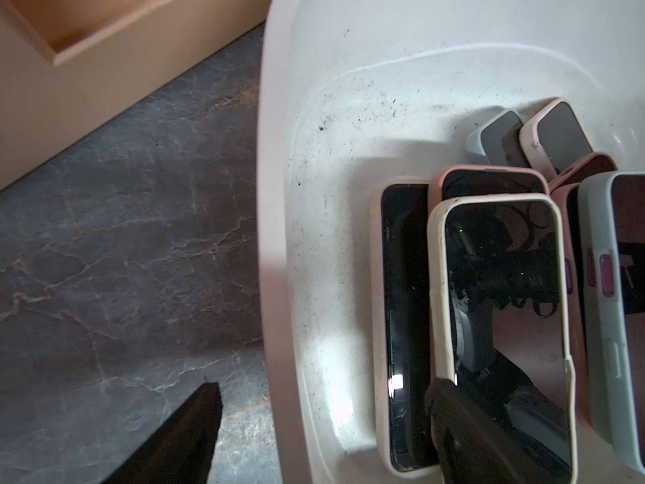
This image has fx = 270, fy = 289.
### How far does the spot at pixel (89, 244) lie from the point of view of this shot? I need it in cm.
13.8 cm

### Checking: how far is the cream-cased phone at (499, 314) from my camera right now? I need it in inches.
5.3 in

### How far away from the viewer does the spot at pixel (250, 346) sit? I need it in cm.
15.4 cm

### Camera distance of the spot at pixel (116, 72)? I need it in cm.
12.3 cm

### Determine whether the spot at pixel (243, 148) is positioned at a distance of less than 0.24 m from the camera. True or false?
True

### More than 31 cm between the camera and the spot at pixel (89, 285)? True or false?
False

